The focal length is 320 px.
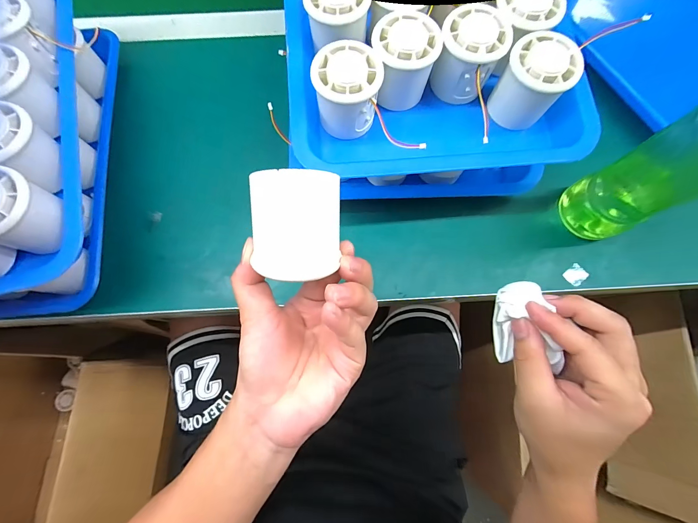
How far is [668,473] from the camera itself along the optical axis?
0.673m

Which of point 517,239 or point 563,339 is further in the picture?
point 517,239

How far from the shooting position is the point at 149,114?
1.218 feet

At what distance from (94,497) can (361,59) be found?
2.829ft

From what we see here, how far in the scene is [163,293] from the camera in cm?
36.1

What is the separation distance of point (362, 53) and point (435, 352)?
42.9 cm

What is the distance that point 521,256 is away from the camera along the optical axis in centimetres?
33.8

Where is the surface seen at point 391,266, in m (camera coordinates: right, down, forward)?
(0.045, 0.006, 0.335)

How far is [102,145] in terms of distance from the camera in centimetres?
34.4

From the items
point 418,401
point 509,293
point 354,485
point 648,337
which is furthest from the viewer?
point 648,337

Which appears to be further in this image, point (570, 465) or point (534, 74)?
point (534, 74)

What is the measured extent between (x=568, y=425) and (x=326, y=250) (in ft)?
0.651

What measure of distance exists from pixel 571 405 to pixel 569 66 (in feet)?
0.848

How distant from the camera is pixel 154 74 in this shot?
0.391 metres

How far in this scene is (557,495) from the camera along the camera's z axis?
232mm

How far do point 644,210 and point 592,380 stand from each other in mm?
177

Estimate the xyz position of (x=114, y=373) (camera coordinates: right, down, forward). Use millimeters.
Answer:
(-484, 232, 652)

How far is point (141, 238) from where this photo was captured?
1.129 ft

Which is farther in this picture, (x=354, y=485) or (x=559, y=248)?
(x=354, y=485)

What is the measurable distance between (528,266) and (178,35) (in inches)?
20.37

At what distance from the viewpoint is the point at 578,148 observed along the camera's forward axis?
0.265 m

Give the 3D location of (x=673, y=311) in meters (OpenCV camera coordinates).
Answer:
(0.632, 0.097, 0.614)

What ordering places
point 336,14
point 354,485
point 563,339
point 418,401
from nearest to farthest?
1. point 563,339
2. point 336,14
3. point 354,485
4. point 418,401
